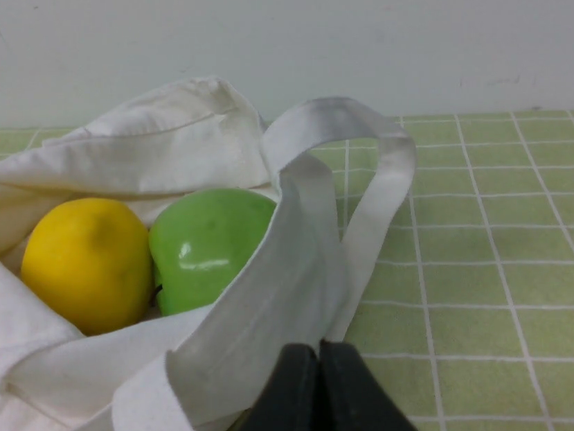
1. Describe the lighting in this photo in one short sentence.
The lighting is soft and rather dim, with no harsh shadows.
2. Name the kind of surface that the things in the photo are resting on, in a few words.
A green tiled surface with pale grid lines
3. How far does the camera sit from the lemon at (87, 264)? Use a full sentence.
In this image, the depth of the lemon at (87, 264) is roughly 29.8 centimetres.
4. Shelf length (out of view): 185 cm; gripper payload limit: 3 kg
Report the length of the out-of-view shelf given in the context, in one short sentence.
The shelf is 185 cm long.
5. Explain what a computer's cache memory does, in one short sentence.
Cache memory keeps frequently used data close to the processor so it can be accessed quickly.
6. If I'm looking through this camera, how far away is the bag at (229, 341)? Use a full sentence.
The camera sees the bag at (229, 341) at a depth of 25.8 centimetres.
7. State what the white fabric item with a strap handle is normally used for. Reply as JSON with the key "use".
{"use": "carrying groceries or other items"}
